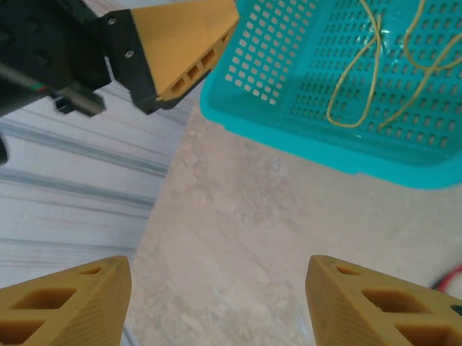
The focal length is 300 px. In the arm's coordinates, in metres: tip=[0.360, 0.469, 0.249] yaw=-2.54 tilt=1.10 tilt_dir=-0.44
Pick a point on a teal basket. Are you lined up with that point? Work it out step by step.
Teal basket: pixel (302, 30)
Where the gripper would land if lowered straight down: (417, 282)
Error right in the image ≈ -0.053 m
Error up in the image ≈ 0.291 m
Image right, in the arm's axes = (cos(yaw), sin(yaw)) = (cos(-2.54), sin(-2.54)) = (-0.824, -0.566)
Image up, in the arm's axes = (-sin(yaw), cos(yaw)) = (0.566, -0.824)
Move = error right × image right + error up × image up = -0.053 × (-0.824, -0.566) + 0.291 × (0.566, -0.824) = (0.208, -0.210) m
Goal = tip + move = (0.360, 0.469) + (0.208, -0.210) = (0.568, 0.259) m
Distance to move = √(0.208² + (-0.210)²) = 0.296 m
Lined up (within 0.02 m)? 0.296 ≥ 0.02, so no
